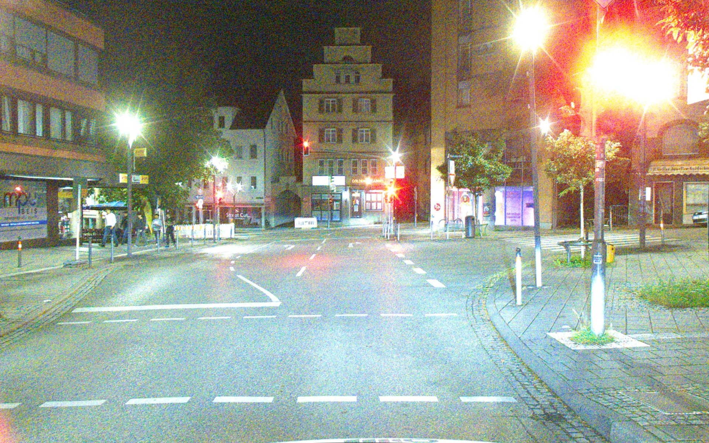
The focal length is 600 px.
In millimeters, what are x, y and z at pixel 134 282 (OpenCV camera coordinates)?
(-5529, 1518, 14634)

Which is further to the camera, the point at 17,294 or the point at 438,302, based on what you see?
the point at 17,294

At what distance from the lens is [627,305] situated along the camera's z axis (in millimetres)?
9185

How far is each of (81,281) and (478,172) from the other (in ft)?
70.2

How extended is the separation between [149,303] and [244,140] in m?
52.0

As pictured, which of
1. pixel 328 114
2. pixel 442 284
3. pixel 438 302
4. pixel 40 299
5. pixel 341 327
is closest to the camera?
pixel 341 327

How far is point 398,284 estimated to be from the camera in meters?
13.2

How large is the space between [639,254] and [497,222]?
97.8 feet

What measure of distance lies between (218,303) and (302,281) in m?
3.47

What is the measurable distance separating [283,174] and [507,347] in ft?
200

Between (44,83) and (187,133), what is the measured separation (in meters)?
8.52

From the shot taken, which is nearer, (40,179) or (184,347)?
(184,347)

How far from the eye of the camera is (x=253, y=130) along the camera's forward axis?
60664mm

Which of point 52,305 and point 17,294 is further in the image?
point 17,294

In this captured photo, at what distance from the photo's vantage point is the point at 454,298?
1076 cm

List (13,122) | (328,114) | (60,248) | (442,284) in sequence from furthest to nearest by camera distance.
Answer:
(328,114)
(60,248)
(13,122)
(442,284)

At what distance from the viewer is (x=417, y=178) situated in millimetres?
73150

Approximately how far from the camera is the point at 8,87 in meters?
23.4

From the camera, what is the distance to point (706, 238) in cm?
2073

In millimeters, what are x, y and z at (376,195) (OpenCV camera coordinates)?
(1730, -2335, 63821)

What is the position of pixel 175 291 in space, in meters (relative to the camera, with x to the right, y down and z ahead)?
(-3.87, 1.47, 12.46)

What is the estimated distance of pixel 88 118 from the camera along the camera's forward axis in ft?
101

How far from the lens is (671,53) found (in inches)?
237
